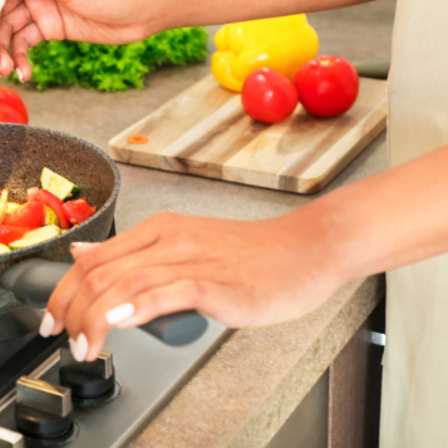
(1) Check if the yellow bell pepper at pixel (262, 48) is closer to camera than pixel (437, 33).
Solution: no
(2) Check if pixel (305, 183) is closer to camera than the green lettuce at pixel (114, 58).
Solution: yes
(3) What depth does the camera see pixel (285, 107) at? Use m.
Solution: 1.291 metres
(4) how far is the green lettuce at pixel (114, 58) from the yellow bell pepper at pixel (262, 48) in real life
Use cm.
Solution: 14.8 centimetres
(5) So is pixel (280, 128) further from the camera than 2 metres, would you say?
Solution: no
